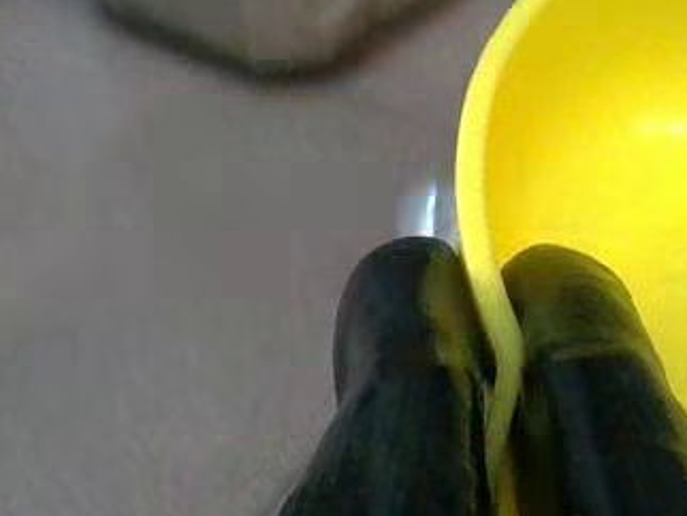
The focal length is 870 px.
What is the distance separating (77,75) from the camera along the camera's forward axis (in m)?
0.278

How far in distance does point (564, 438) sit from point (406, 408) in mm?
13

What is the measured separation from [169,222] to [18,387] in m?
0.057

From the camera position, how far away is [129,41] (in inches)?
11.48

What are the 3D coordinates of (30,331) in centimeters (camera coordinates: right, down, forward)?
(-7.0, 1.7, 20.2)

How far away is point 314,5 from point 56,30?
108mm

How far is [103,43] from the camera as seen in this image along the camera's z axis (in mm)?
291

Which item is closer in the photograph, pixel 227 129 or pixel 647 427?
pixel 647 427

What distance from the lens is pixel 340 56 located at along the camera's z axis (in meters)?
0.276

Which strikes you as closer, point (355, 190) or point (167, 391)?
point (167, 391)

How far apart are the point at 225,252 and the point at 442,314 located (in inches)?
5.60

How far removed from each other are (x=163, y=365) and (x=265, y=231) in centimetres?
4.7

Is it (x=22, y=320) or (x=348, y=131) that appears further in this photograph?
(x=348, y=131)

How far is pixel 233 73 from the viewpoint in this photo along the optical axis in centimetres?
27.4

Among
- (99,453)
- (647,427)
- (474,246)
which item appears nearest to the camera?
(647,427)

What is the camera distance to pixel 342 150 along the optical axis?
0.244 m

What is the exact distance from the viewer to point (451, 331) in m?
0.077

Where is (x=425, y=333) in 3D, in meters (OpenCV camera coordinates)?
(0.007, 0.007, 0.075)

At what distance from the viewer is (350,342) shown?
0.081 m

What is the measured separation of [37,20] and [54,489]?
189 millimetres

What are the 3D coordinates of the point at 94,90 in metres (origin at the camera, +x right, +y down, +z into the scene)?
(-0.076, -0.052, 0.272)

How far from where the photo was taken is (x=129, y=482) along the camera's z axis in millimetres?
171

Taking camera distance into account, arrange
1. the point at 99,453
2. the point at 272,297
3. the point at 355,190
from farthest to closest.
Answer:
the point at 355,190 → the point at 272,297 → the point at 99,453
